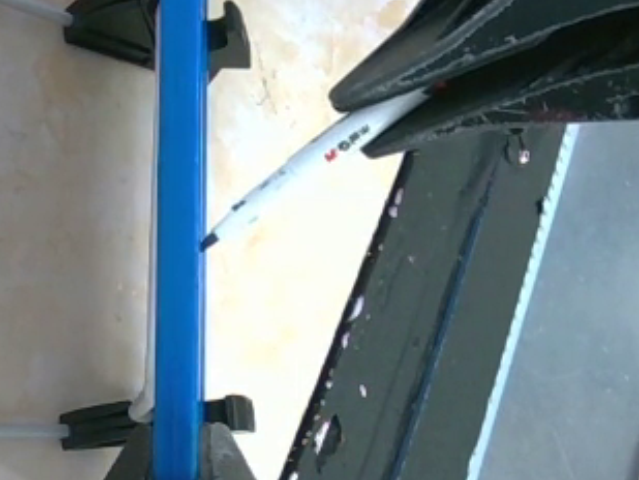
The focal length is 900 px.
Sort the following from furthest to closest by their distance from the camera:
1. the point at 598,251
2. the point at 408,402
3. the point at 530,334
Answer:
the point at 598,251 → the point at 530,334 → the point at 408,402

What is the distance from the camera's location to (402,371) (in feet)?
1.50

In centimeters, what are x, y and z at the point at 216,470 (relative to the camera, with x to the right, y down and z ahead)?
(-1.4, 3.1, 11.6)

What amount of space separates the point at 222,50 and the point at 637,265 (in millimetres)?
429

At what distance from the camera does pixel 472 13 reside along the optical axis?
24.8 centimetres

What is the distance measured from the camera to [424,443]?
45.9cm

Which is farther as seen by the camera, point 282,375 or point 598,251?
point 598,251

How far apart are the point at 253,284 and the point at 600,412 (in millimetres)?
322

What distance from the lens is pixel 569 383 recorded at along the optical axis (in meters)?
0.58

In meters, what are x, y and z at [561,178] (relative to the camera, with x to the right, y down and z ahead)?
(0.150, -0.037, 0.601)

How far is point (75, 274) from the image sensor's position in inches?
12.38

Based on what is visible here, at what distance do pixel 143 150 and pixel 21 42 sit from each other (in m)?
0.06

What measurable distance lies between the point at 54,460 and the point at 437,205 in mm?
267

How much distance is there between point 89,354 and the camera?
1.034 feet

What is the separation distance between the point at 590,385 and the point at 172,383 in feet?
1.74

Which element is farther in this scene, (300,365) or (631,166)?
(631,166)

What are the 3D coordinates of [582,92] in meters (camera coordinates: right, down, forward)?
(0.062, -0.035, 0.233)

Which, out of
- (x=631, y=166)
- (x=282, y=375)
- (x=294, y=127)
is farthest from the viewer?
(x=631, y=166)

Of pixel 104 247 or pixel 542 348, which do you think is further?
pixel 542 348

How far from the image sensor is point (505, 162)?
549 millimetres

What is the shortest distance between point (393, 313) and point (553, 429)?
0.544 ft

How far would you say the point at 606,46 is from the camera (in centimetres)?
23.0

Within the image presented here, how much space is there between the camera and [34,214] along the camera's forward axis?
30.4cm
